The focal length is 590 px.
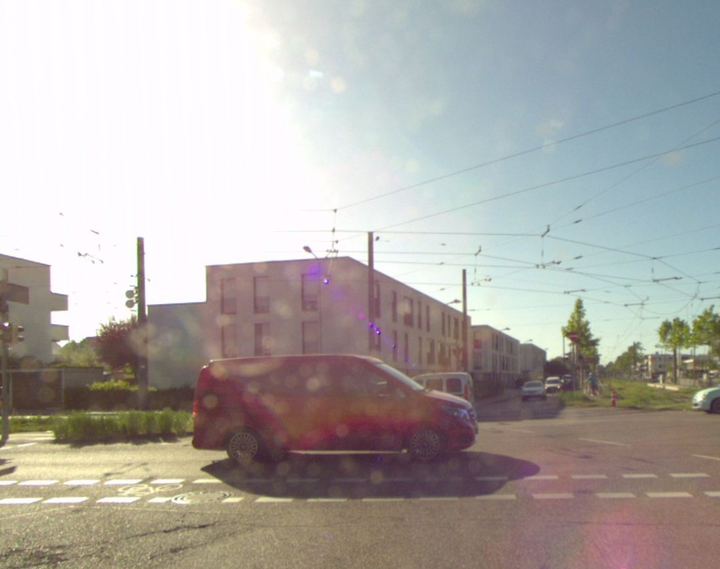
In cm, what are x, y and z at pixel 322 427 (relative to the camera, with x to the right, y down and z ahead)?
(-65, 246, 1009)

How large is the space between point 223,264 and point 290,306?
5.28m

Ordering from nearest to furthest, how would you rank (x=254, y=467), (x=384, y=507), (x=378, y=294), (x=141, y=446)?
(x=384, y=507), (x=254, y=467), (x=141, y=446), (x=378, y=294)

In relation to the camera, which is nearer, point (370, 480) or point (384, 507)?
point (384, 507)

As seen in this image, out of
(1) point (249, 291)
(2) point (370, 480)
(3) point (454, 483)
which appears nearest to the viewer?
(3) point (454, 483)

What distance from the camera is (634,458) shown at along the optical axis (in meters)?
9.55

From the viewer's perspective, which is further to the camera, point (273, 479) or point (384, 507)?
point (273, 479)

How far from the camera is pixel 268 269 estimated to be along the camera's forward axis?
38517 mm

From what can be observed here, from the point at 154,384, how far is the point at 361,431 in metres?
33.1

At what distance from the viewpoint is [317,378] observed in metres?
10.4

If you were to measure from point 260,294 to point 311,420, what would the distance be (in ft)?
95.1

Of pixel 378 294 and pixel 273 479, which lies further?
pixel 378 294

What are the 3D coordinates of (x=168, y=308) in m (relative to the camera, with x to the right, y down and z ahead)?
(-12.31, 1.79, 40.36)

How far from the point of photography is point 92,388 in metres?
36.7

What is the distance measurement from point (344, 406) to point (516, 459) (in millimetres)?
3229

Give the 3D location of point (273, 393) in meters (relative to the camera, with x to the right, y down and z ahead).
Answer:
(-1.59, 2.03, 10.99)

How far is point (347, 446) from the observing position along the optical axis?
9995 millimetres

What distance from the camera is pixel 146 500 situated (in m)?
8.22

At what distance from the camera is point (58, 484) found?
9.70 m

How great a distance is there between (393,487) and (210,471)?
13.0 feet

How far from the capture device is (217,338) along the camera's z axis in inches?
1535

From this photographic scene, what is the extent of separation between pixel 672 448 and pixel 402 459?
208 inches

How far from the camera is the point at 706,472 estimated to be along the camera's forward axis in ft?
26.2
